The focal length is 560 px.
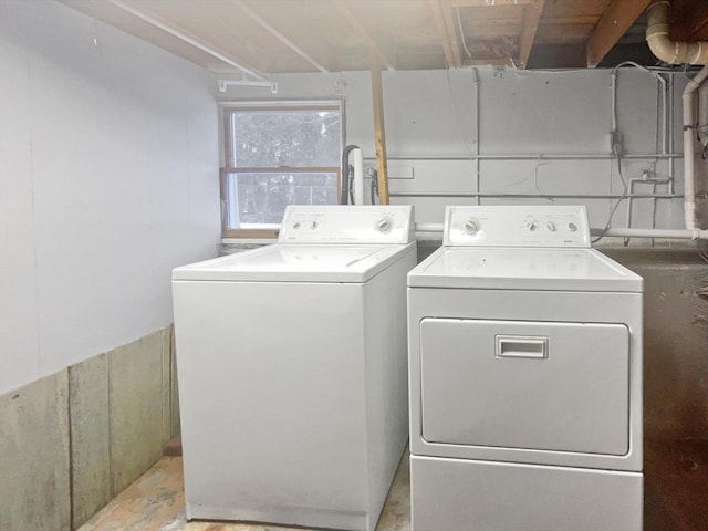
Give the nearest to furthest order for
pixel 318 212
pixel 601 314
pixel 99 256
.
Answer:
pixel 601 314 → pixel 99 256 → pixel 318 212

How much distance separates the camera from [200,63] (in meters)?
3.24

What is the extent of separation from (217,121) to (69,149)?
1.46 metres

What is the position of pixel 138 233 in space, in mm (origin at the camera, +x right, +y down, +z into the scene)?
(-1001, -147, 2586)

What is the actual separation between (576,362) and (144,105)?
7.20ft

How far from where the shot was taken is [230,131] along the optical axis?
11.8 ft

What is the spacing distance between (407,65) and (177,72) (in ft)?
4.37

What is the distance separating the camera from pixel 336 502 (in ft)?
6.28

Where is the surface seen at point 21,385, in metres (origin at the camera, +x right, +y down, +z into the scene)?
(-1.12, 0.41, 1.88)

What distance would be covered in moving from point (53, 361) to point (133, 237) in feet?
2.30

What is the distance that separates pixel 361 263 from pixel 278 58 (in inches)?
69.1

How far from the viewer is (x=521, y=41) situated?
9.12 feet

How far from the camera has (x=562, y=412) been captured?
166 centimetres

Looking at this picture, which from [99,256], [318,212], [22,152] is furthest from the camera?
[318,212]

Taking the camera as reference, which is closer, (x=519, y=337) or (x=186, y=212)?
(x=519, y=337)

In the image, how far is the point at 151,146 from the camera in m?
2.69

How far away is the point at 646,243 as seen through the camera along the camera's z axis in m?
3.16

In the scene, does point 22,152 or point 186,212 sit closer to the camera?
point 22,152

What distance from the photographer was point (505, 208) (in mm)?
2754

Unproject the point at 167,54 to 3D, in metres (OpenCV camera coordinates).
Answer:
(-0.97, -1.10, 2.89)

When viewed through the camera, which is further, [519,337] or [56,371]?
[56,371]

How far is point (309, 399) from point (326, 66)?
6.95 feet

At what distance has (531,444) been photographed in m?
1.70
